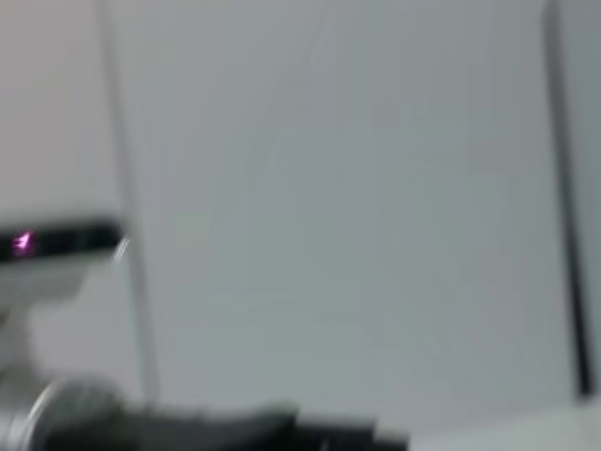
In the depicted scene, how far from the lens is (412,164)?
94.4 cm

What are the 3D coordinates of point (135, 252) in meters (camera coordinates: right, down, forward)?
(-0.131, 0.022, 0.854)

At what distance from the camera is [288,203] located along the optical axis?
900mm

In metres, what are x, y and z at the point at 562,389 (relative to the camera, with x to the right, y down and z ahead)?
(0.258, 0.163, 1.007)

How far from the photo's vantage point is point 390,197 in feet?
3.07

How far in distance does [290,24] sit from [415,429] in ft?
1.24

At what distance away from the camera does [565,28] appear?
0.96 meters

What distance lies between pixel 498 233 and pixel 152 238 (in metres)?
0.33

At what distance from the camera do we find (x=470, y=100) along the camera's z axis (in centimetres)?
96.6

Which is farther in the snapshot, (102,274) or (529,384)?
(529,384)

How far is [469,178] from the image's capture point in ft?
3.17

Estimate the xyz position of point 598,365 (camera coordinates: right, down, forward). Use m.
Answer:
(0.286, 0.135, 0.981)

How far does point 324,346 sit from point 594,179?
0.967 feet

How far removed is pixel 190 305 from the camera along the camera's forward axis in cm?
87.0

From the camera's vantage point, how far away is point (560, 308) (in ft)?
3.30

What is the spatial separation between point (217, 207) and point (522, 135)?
31.0 cm

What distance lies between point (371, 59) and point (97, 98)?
0.786ft

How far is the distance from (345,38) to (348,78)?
0.03 meters

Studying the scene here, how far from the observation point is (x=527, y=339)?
3.259ft
